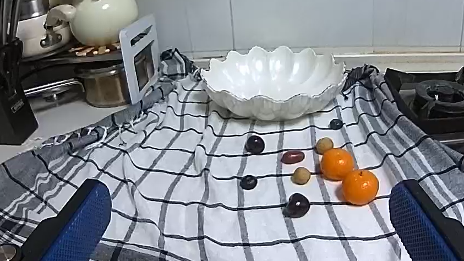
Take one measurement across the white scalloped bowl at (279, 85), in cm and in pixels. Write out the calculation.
True span ≈ 26.7 cm
Edges: (206, 84), (343, 82)
Span in pixels = sqrt((343 - 206)^2 + (84 - 82)^2) = 137 px
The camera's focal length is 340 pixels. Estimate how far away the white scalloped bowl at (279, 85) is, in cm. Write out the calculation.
Distance from the camera = focal length * true span / span in pixels = 340 * 26.7 / 137 = 66.3 cm
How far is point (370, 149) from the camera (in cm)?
49.2
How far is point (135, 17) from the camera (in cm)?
71.1
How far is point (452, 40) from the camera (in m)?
0.76
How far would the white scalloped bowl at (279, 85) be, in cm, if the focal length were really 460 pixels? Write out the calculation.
Distance from the camera = focal length * true span / span in pixels = 460 * 26.7 / 137 = 89.6 cm
